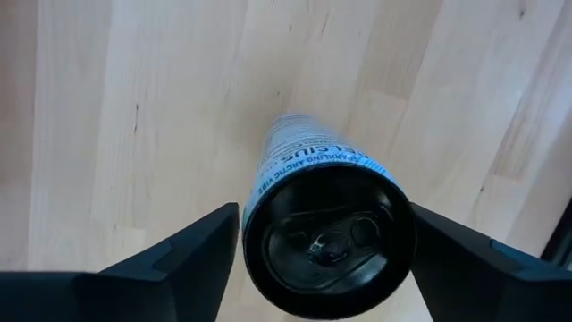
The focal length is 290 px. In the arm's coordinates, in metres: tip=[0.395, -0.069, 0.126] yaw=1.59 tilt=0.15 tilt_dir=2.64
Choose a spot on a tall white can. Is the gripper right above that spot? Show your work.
Tall white can: pixel (323, 224)
Going straight down, the gripper lands at: (315, 214)
Error right in the picture ≈ -0.001 m
Error up in the picture ≈ 0.006 m (measured in the arm's xy plane; from this camera angle, the point appears below the landing spot)
Picture right, in the arm's axes = (cos(yaw), sin(yaw)) = (cos(1.59), sin(1.59)) = (-0.019, 1.000)
Picture up, in the arm's axes = (-sin(yaw), cos(yaw)) = (-1.000, -0.019)
Move = error right · picture right + error up · picture up = -0.001 · (-0.019, 1.000) + 0.006 · (-1.000, -0.019) = (-0.006, -0.001) m
Target = tip + move = (0.395, -0.069) + (-0.006, -0.001) = (0.389, -0.070) m
Length of the move = √((-0.006)² + (-0.001)²) = 0.006 m
Lined up (within 0.02 m)? 0.006 < 0.02, so yes
